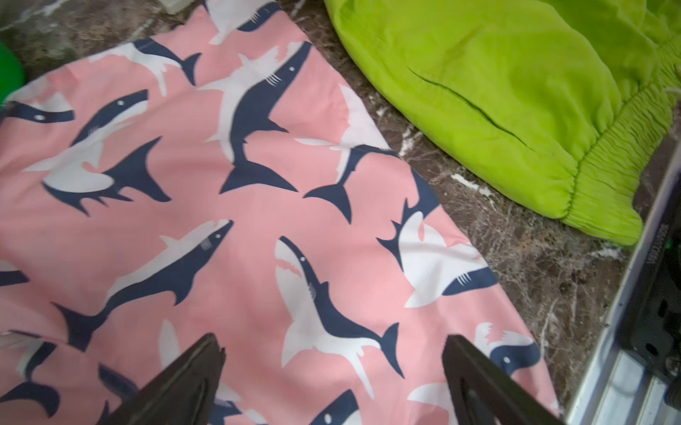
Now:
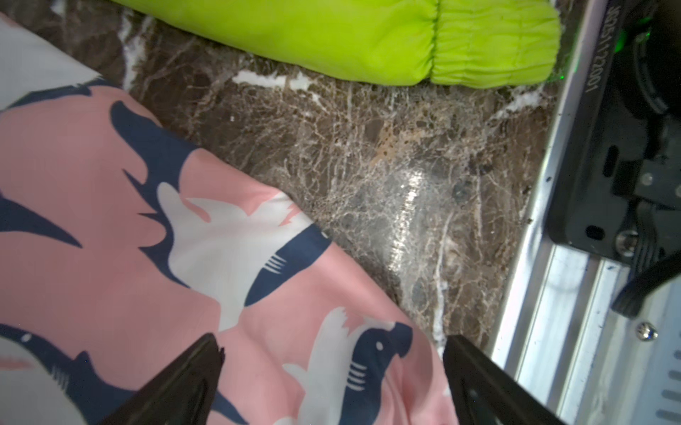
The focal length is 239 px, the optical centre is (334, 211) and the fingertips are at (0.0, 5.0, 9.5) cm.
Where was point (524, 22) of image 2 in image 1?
[623, 214]
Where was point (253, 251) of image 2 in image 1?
[452, 266]
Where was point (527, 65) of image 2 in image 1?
[623, 234]
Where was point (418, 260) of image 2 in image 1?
[532, 319]
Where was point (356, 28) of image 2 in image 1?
[534, 182]
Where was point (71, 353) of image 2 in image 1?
[320, 280]
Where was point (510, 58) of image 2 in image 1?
[614, 227]
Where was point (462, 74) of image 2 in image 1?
[584, 224]
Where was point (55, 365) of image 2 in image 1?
[311, 282]
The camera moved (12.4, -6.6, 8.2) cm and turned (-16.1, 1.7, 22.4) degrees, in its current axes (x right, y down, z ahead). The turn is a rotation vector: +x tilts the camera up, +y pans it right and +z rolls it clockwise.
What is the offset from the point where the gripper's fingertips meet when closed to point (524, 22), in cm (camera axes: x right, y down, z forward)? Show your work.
In image 1: (623, 214)
Lens distortion: small
Corrected for the turn = (623, 214) rotated by (16.1, -1.7, -22.4) degrees = (600, 28)
Shift in x = 600 - 524 = 76 px
Pixels from centre = 600 - 334 = 266 px
Depth = (focal length × move right - pixels from centre × move ahead) / shift = (239 × 12.4 - 266 × 8.2) / 76 = (2963.6 - 2181.2) / 76 = 782.4 / 76 = 10.3 cm
Right of the camera ≈ 8.2 cm
Down from the camera ≈ -7.6 cm
From the fingertips = (right, down, depth) - fingertips = (8.2, -7.6, 10.3) - (0.0, 5.0, 9.5) = (8.2, -12.6, 0.8) cm
Between the fingers? no
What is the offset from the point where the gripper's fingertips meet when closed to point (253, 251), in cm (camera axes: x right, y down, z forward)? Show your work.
In image 1: (452, 266)
Lens distortion: small
Corrected for the turn = (452, 266) rotated by (16.1, -1.7, -22.4) degrees = (443, 152)
Shift in x = 443 - 253 = 190 px
Pixels from centre = 443 - 334 = 109 px
Depth = (focal length × move right - pixels from centre × move ahead) / shift = (239 × 12.4 - 109 × 8.2) / 190 = (2963.6 - 893.8) / 190 = 2069.8 / 190 = 10.9 cm
Right of the camera = (x - centre x) × depth / focal length = (253 - 334) × 10.9 / 239 = -3.7 cm
Down from the camera = (y - centre y) × depth / focal length = (251 - 211) × 10.9 / 239 = 1.8 cm
From the fingertips = (right, down, depth) - fingertips = (-3.7, 1.8, 10.9) - (0.0, 5.0, 9.5) = (-3.7, -3.2, 1.4) cm
Between the fingers? no
